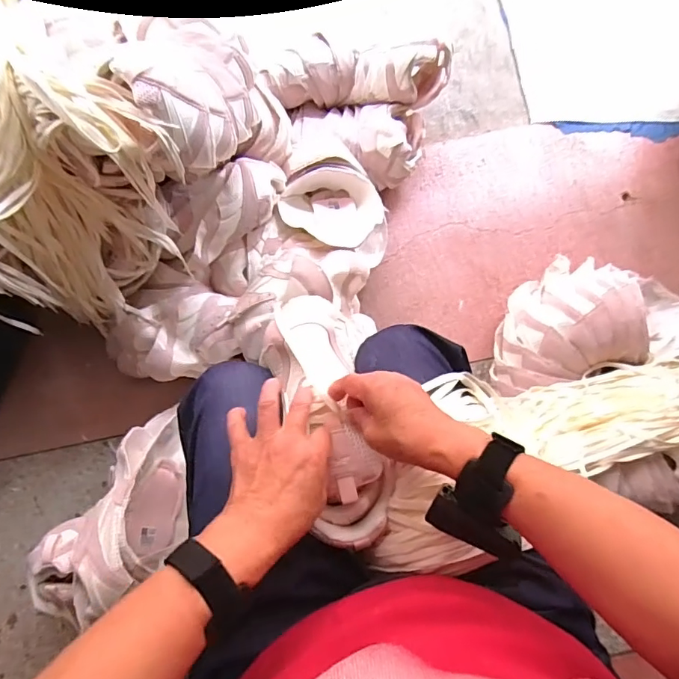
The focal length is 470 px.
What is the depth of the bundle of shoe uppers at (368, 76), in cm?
87.8
